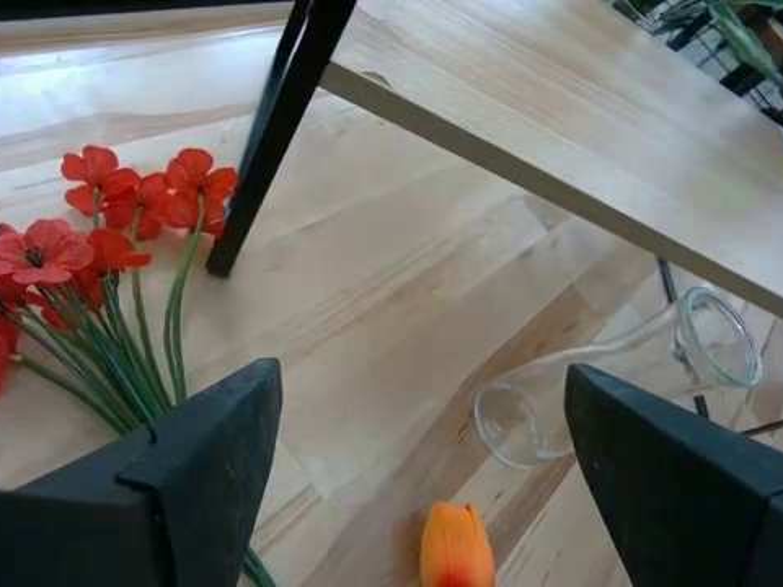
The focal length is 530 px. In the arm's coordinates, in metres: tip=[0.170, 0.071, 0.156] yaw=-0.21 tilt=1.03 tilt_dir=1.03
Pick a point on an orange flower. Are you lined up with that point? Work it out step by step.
Orange flower: at (95, 170)
Spot straight below the gripper: (229, 530)
Error right in the picture ≈ -0.099 m
Error up in the picture ≈ 0.153 m
Picture right, in the arm's axes = (cos(yaw), sin(yaw)) = (cos(-0.21), sin(-0.21)) = (0.978, -0.208)
Picture up, in the arm's axes = (-sin(yaw), cos(yaw)) = (0.208, 0.978)
Move = error right × picture right + error up × picture up = -0.099 × (0.978, -0.208) + 0.153 × (0.208, 0.978) = (-0.065, 0.170) m
Goal = tip + move = (0.170, 0.071) + (-0.065, 0.170) = (0.105, 0.241) m
Distance to move = √((-0.065)² + 0.170²) = 0.182 m
Lined up (within 0.02 m)? 0.182 ≥ 0.02, so no
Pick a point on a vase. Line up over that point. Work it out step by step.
Vase: at (685, 356)
Spot straight below the gripper: (229, 530)
Error right in the picture ≈ 0.164 m
Error up in the picture ≈ 0.066 m
Picture right, in the arm's axes = (cos(yaw), sin(yaw)) = (cos(-0.21), sin(-0.21)) = (0.978, -0.208)
Picture up, in the arm's axes = (-sin(yaw), cos(yaw)) = (0.208, 0.978)
Move = error right × picture right + error up × picture up = 0.164 × (0.978, -0.208) + 0.066 × (0.208, 0.978) = (0.174, 0.030) m
Goal = tip + move = (0.170, 0.071) + (0.174, 0.030) = (0.344, 0.101) m
Distance to move = √(0.174² + 0.030²) = 0.177 m
Lined up already (within 0.02 m)? 0.177 ≥ 0.02, so no
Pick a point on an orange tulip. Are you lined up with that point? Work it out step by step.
Orange tulip: at (454, 529)
Spot straight below the gripper: (229, 530)
Error right in the picture ≈ 0.100 m
Error up in the picture ≈ 0.004 m
Picture right, in the arm's axes = (cos(yaw), sin(yaw)) = (cos(-0.21), sin(-0.21)) = (0.978, -0.208)
Picture up, in the arm's axes = (-sin(yaw), cos(yaw)) = (0.208, 0.978)
Move = error right × picture right + error up × picture up = 0.100 × (0.978, -0.208) + 0.004 × (0.208, 0.978) = (0.099, -0.017) m
Goal = tip + move = (0.170, 0.071) + (0.099, -0.017) = (0.269, 0.054) m
Distance to move = √(0.099² + (-0.017)²) = 0.100 m
Lined up (within 0.02 m)? 0.100 ≥ 0.02, so no
